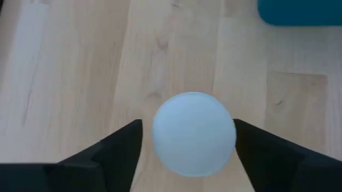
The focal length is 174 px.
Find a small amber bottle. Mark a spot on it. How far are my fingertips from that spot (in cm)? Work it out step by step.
Where the fingertips would meet: at (188, 127), depth ~ 11.0 cm
Small amber bottle: at (194, 133), depth ~ 8.8 cm
Ahead = object depth - fingertip depth = 8.8 - 11.0 = -2.2 cm
Right of the fingertips ~ 0.1 cm
Down from the fingertips ~ -0.1 cm
Distance = sqrt(ahead**2 + right**2 + down**2) = sqrt((-2.2)**2 + 0.1**2 + (-0.1)**2) = 2.2 cm
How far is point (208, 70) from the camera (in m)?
0.158
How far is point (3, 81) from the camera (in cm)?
18.7
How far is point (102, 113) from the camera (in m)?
0.166
